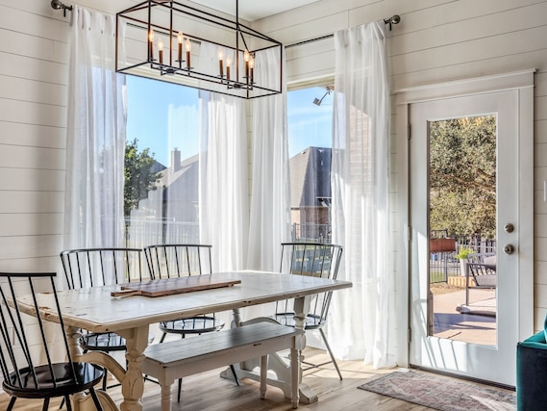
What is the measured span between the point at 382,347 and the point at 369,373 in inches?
8.6

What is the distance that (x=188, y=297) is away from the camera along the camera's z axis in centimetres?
268

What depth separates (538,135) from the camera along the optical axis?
3379mm

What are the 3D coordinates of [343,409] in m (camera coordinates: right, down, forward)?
(0.41, 1.19, 3.19)

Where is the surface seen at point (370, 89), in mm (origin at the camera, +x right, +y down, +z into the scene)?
(720, -855, 4054)

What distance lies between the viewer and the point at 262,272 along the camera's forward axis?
3.73 metres

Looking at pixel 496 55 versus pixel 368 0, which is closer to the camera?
pixel 496 55

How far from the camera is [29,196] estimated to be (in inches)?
137

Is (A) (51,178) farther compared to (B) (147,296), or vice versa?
(A) (51,178)

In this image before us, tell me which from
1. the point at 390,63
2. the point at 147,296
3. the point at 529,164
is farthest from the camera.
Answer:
the point at 390,63

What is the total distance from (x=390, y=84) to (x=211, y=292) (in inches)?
84.7

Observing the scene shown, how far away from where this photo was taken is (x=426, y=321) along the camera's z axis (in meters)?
3.91

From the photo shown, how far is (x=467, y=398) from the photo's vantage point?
334 centimetres

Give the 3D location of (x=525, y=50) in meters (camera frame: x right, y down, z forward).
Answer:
(1.58, -0.97, 3.43)

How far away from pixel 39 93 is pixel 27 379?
6.62ft

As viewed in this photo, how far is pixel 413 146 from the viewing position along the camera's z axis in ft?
13.0

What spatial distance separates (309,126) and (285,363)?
2.05 m

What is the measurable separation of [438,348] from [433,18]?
2.31m

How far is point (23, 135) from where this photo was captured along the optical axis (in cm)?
345

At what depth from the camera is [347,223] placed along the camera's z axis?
13.7 ft

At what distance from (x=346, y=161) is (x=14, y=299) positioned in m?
2.65

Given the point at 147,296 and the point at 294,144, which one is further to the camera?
the point at 294,144

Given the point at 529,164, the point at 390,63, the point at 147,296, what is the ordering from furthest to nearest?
the point at 390,63 > the point at 529,164 > the point at 147,296
